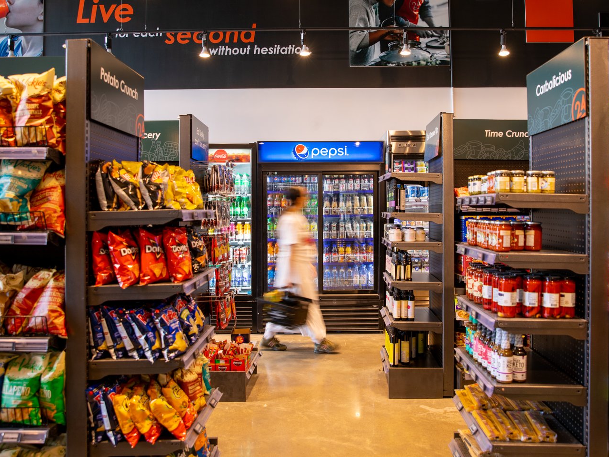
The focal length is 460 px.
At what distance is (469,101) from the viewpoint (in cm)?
716

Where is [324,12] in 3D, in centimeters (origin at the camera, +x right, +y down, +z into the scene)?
(31, -335, 707)

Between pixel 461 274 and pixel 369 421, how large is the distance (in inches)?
68.3

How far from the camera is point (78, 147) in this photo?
2362 mm

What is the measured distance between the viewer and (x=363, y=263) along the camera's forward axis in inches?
279

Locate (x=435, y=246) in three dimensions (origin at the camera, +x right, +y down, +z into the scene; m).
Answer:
(1.29, 0.18, 4.45)

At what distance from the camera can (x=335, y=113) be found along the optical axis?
7.14m

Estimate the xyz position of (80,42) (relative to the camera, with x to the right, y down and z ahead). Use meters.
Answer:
(-1.16, -0.96, 2.38)

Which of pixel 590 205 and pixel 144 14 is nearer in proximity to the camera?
pixel 590 205

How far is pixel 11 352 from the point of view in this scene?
7.95 ft

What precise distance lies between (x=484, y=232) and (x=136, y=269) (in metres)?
2.01

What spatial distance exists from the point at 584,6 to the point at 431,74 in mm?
2630

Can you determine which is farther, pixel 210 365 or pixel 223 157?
pixel 223 157

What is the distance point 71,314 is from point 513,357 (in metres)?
2.37

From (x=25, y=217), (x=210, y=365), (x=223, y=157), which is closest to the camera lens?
(x=25, y=217)

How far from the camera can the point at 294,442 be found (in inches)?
139

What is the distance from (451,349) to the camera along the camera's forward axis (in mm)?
4405

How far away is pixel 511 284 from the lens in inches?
98.1

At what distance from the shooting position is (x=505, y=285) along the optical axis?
2.50m

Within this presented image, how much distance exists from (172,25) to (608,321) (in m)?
7.01

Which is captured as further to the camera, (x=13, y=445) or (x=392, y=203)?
(x=392, y=203)

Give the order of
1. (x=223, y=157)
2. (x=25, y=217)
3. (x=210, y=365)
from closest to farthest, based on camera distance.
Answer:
(x=25, y=217)
(x=210, y=365)
(x=223, y=157)

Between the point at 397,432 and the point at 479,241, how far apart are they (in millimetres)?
1803
